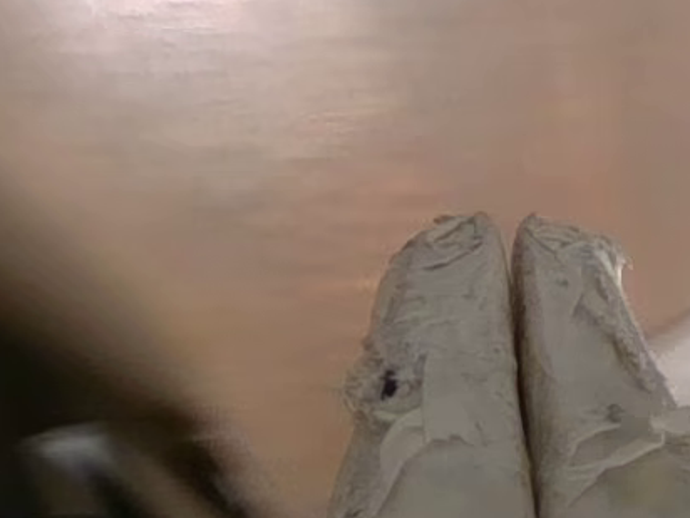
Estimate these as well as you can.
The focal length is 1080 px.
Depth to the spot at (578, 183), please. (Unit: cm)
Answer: 76.0 cm
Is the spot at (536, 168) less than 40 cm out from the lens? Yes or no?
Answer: No
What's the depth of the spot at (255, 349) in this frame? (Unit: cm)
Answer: 76.4 cm
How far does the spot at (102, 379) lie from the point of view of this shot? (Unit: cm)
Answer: 72.4 cm
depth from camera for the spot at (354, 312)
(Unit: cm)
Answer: 77.3 cm
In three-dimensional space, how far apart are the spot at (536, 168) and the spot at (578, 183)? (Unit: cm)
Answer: 4.7 cm
